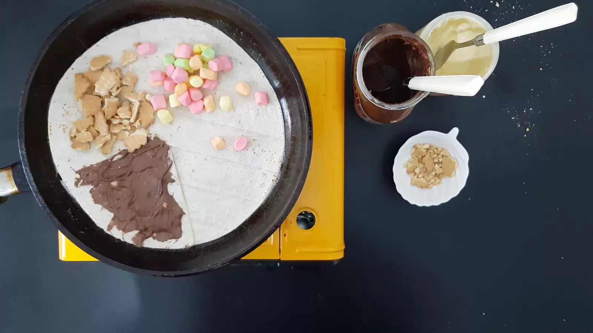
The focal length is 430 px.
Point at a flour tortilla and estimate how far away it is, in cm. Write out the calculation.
Location: (186, 135)
Edge pixels: (75, 62), (270, 188)
Size in pixels = √((270 − 75)² + (188 − 62)²) = 232 px
Actual size ≈ 23.0 cm
Depth = focal length × actual size ÷ size in pixels = 430 × 23.0 ÷ 232 = 42.6 cm
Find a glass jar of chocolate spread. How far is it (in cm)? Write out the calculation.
Location: (389, 73)
Edge pixels: (376, 123), (401, 25)
Size in pixels = √((401 − 376)² + (123 − 25)²) = 101 px
Actual size ≈ 10.2 cm
Depth = focal length × actual size ÷ size in pixels = 430 × 10.2 ÷ 101 = 43.4 cm
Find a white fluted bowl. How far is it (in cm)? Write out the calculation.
Location: (447, 182)
Edge pixels: (405, 199), (458, 128)
Size in pixels = √((458 − 405)² + (199 − 128)²) = 89 px
Actual size ≈ 10.2 cm
Depth = focal length × actual size ÷ size in pixels = 430 × 10.2 ÷ 89 = 49.3 cm
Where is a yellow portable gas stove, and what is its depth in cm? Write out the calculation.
Location: (324, 171)
Edge pixels: (255, 258), (345, 43)
Size in pixels = √((345 − 255)² + (258 − 43)²) = 233 px
Actual size ≈ 24.6 cm
Depth = focal length × actual size ÷ size in pixels = 430 × 24.6 ÷ 233 = 45.4 cm
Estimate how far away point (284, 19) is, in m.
0.507
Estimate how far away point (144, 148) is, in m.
0.414
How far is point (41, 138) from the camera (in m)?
0.403
